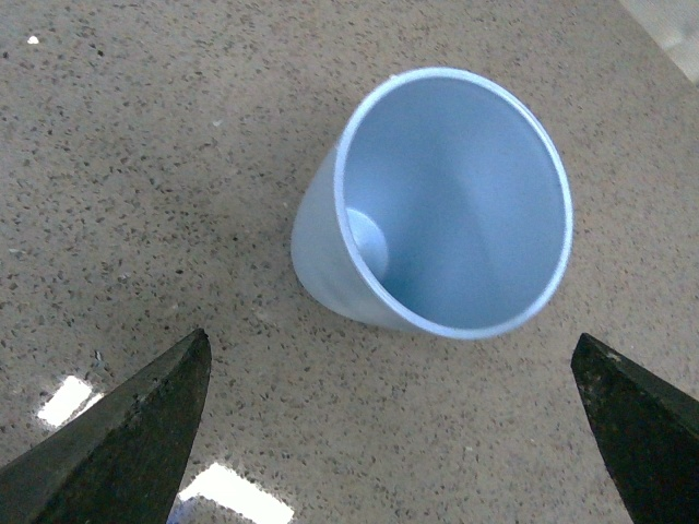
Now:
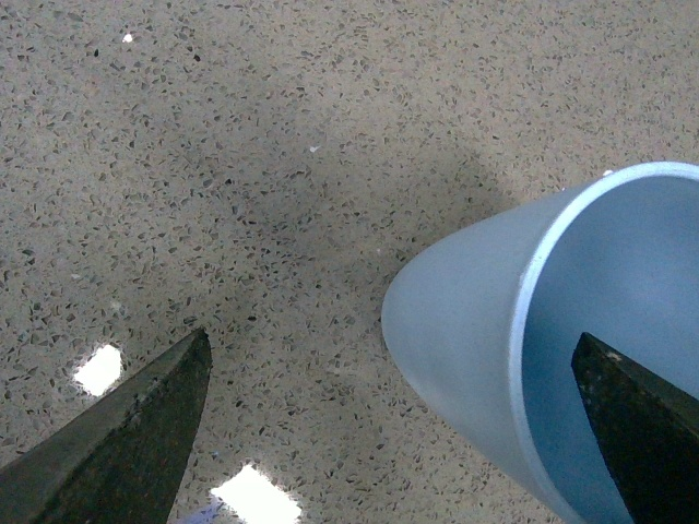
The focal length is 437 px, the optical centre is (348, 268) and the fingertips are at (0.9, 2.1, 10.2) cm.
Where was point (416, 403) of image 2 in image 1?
[334, 329]
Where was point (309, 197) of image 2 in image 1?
[218, 164]
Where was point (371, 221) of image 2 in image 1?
[276, 179]
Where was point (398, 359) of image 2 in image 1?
[312, 292]
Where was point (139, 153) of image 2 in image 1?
[58, 139]
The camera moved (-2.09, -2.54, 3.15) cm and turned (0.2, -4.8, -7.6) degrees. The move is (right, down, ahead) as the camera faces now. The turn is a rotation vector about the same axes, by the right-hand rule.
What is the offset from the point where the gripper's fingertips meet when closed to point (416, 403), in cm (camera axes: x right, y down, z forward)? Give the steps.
In image 1: (334, 329)
Lens distortion: small
With the camera's turn undone = (334, 329) rotated by (-0.2, 4.8, 7.6) degrees = (362, 331)
Parallax in y = 331 - 403 = -72 px
Pixels from centre = 331 - 268 = 63 px
Depth = (focal length × move down - pixels from centre × move ahead) / parallax = (437 × (-2.54) - 63 × 3.15) / (-72) = (-1109.98 - 198.45) / (-72) = -1308.43 / (-72) = 18.2 cm
Right of the camera = (x - centre x) × depth / focal length = (416 - 348) × 18.2 / 437 = 2.8 cm
Down from the camera = (y - centre y) × depth / focal length = (403 - 268) × 18.2 / 437 = 5.6 cm
Offset = (right, down, depth) - fingertips = (2.8, 5.6, 18.2) - (0.9, 2.1, 10.2) = (1.9, 3.5, 8.0) cm
Would closing now pinch that exact spot? no
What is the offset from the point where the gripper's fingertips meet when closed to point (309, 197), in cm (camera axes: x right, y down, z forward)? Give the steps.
In image 1: (218, 164)
Lens distortion: small
With the camera's turn undone = (218, 164) rotated by (-0.2, 4.8, 7.6) degrees = (271, 154)
Parallax in y = 154 - 197 = -43 px
Pixels from centre = 154 - 268 = -114 px
Depth = (focal length × move down - pixels from centre × move ahead) / parallax = (437 × (-2.54) - (-114) × 3.15) / (-43) = (-1109.98 - (-359.1)) / (-43) = -750.88 / (-43) = 17.5 cm
Right of the camera = (x - centre x) × depth / focal length = (309 - 348) × 17.5 / 437 = -1.6 cm
Down from the camera = (y - centre y) × depth / focal length = (197 - 268) × 17.5 / 437 = -2.8 cm
Offset = (right, down, depth) - fingertips = (-1.6, -2.8, 17.5) - (0.9, 2.1, 10.2) = (-2.5, -4.9, 7.3) cm
Would closing now pinch that exact spot? no
